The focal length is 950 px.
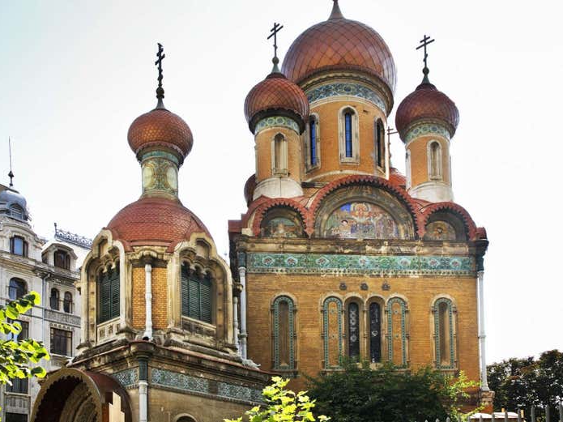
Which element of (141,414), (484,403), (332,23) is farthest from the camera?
(332,23)

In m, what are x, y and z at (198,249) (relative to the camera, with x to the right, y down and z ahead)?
(-1.64, 0.76, 18.60)

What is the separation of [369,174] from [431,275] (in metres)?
3.54

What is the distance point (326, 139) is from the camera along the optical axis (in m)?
25.4

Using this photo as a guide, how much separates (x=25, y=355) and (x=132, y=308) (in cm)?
876

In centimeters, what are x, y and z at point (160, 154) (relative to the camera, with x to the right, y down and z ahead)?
(-264, -124, 2073)

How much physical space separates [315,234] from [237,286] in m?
3.41

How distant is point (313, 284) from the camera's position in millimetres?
22258

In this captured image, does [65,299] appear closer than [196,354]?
No

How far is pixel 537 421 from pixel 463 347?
1041 centimetres

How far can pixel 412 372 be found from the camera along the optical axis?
71.6 ft

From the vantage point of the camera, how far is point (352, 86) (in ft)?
84.6

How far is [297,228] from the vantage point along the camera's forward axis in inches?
900

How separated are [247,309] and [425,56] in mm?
9256

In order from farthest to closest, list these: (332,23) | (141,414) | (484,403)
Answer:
(332,23), (484,403), (141,414)

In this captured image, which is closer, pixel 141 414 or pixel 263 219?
pixel 141 414

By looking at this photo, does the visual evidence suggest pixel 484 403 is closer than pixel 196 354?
No

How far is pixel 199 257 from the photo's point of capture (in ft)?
61.0

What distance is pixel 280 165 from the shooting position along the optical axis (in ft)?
78.9

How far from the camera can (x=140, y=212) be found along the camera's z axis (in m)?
19.0

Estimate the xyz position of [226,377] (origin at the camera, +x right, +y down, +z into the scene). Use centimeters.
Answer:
(-104, 312, 1782)

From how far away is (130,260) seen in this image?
59.3 feet

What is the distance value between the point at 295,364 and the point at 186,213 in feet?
15.5
